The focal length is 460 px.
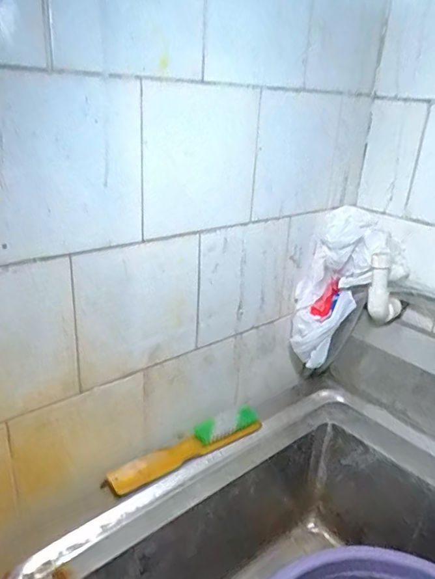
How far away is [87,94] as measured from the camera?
1.232ft

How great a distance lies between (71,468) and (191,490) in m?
0.14

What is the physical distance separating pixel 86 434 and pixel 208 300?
0.20 metres

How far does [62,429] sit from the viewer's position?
1.562 ft

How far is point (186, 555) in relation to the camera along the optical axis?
0.55 m

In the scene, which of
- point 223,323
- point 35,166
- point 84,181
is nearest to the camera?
point 35,166

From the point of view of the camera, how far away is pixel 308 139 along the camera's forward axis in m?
0.58

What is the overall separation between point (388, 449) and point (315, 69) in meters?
0.50

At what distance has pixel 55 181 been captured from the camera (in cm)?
39.2

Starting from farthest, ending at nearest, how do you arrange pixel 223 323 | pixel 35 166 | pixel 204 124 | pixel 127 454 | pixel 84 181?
pixel 223 323 → pixel 127 454 → pixel 204 124 → pixel 84 181 → pixel 35 166

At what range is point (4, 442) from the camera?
43.8cm

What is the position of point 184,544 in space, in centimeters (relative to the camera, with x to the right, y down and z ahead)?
(-3.8, 29.8, 53.5)

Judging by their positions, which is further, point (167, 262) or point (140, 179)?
point (167, 262)

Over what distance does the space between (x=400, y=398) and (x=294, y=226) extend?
0.956ft

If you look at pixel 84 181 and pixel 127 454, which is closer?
pixel 84 181

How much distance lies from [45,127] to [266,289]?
1.156ft

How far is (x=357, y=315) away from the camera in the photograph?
0.68 m

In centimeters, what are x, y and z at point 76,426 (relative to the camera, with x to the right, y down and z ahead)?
(-15.0, 14.6, 48.6)

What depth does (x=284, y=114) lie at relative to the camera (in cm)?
53.8

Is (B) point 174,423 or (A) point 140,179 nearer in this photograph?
(A) point 140,179

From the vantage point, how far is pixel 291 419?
0.65 metres

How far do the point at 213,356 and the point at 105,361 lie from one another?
155 mm

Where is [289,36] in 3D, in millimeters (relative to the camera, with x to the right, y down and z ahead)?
(79, -279, 505)
